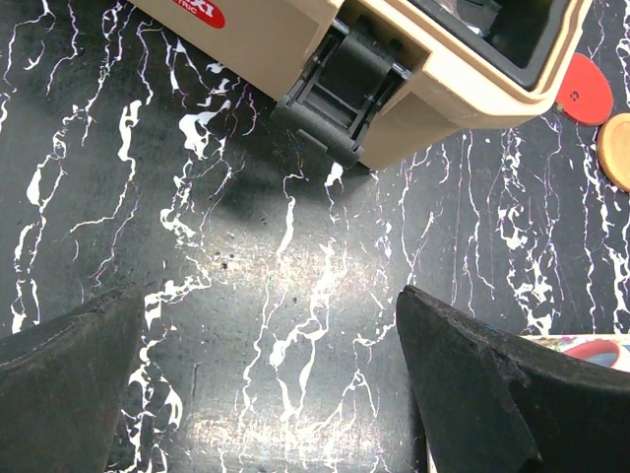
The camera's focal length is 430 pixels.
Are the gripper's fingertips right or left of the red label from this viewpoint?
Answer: right
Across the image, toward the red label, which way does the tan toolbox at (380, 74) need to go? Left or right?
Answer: left
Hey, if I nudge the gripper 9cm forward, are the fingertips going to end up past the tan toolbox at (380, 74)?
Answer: no
